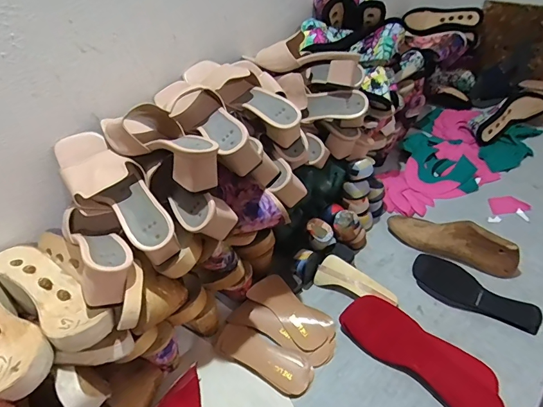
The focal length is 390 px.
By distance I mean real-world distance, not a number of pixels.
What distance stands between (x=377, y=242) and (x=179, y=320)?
0.431m

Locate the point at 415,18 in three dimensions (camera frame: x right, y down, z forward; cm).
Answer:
(47.4, -61.1, 128.2)

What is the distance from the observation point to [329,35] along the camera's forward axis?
2.914ft

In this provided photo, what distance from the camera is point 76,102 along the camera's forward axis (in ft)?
1.964

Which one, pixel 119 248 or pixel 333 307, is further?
pixel 333 307

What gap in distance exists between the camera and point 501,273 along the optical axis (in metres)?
0.715

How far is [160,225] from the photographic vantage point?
52.1 cm

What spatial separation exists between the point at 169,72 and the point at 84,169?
0.854ft

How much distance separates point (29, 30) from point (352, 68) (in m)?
0.512

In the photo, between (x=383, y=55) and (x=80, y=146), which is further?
(x=383, y=55)

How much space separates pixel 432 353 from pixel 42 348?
520mm

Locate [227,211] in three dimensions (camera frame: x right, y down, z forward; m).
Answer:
(-0.063, 0.011, 0.555)

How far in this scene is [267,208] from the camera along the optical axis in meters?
0.609

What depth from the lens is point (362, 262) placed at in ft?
2.556

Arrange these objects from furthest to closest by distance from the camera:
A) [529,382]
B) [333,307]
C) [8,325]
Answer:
[333,307] → [529,382] → [8,325]

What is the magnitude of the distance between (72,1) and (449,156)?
84.9cm

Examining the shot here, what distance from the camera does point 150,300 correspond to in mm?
520

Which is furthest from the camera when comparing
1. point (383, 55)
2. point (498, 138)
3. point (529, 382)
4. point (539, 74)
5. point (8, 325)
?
point (539, 74)

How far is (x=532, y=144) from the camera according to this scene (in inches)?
40.86

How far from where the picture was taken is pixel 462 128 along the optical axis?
1091 millimetres

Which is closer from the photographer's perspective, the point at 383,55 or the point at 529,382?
the point at 529,382

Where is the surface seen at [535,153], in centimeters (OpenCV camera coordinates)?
(69.5, -13.1, 102.0)

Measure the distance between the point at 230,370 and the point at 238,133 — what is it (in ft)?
1.205
